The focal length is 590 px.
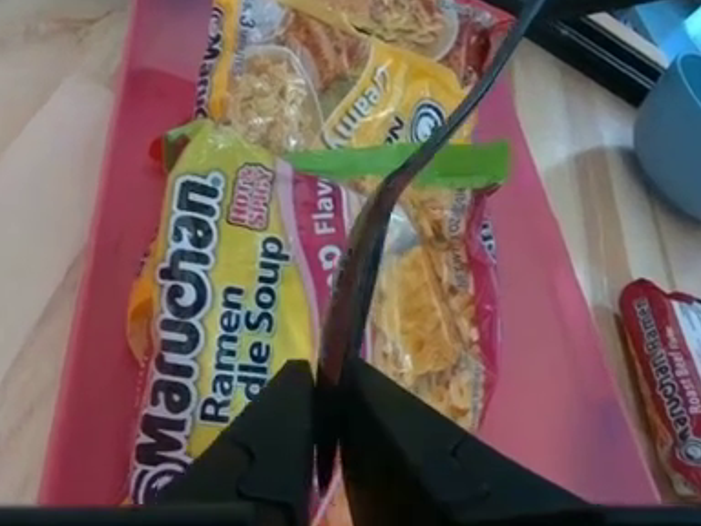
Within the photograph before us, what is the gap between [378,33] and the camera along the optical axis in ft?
0.859

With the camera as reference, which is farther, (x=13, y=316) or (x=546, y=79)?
(x=546, y=79)

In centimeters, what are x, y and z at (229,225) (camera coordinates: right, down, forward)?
(-3.5, -1.1, 16.7)

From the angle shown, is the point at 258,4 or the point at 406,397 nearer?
the point at 406,397

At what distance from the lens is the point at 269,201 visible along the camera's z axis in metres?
0.173

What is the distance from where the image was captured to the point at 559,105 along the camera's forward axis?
1.692 feet

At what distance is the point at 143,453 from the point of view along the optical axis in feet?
0.500

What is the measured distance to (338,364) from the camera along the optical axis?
0.339ft

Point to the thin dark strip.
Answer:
[333, 340]

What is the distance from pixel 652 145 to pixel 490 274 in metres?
0.355

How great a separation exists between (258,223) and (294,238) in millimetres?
12

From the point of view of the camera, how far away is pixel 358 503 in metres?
0.089

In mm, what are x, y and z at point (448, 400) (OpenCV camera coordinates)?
(30, 43, 188)

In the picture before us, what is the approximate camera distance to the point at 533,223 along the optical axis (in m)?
0.270

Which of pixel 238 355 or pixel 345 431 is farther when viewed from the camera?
pixel 238 355

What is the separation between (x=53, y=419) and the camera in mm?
176

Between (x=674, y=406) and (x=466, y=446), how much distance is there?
0.930 feet

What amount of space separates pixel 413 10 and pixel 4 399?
22.8cm
